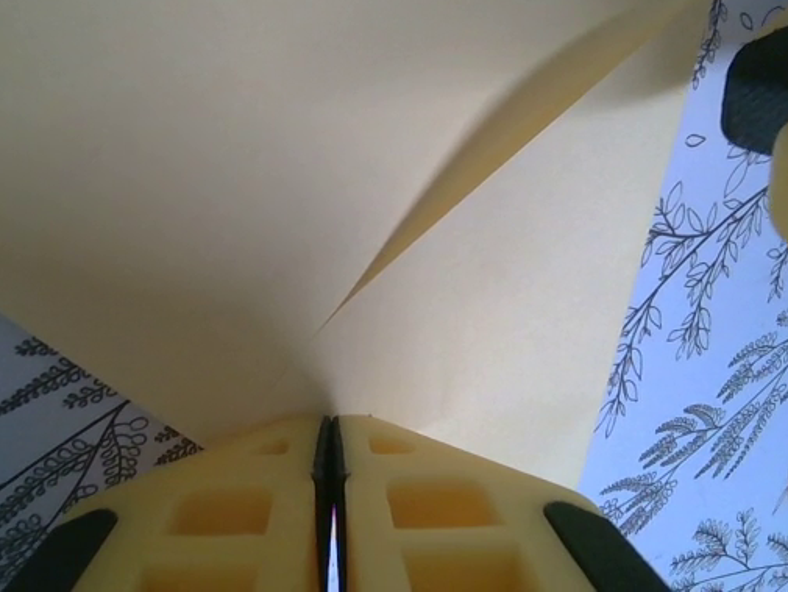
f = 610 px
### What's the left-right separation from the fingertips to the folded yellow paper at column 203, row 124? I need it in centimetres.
1.6 centimetres left

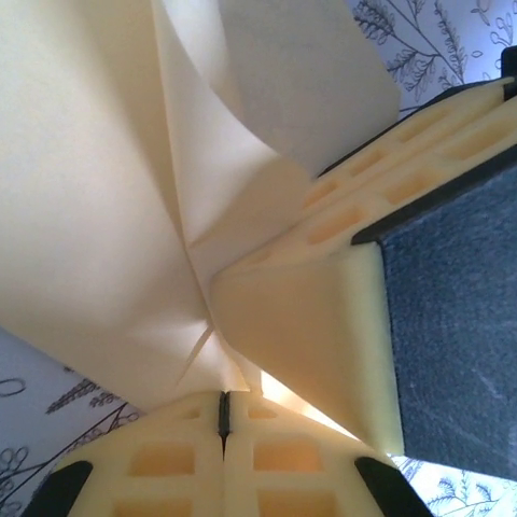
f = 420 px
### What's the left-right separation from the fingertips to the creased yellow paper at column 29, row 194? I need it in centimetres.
3.1 centimetres left

